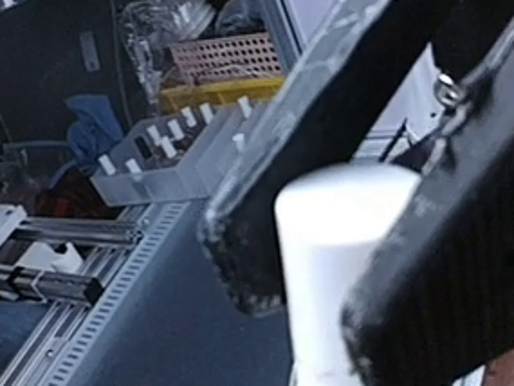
Compare the depth of pixel (x=311, y=29) and pixel (x=500, y=283); which is closer to the camera?
pixel (x=500, y=283)

Compare the depth of pixel (x=140, y=55) and pixel (x=36, y=152); which is closer to the camera?
pixel (x=140, y=55)

Compare the depth of pixel (x=224, y=361) and pixel (x=45, y=337); which is closer to the camera?
pixel (x=224, y=361)

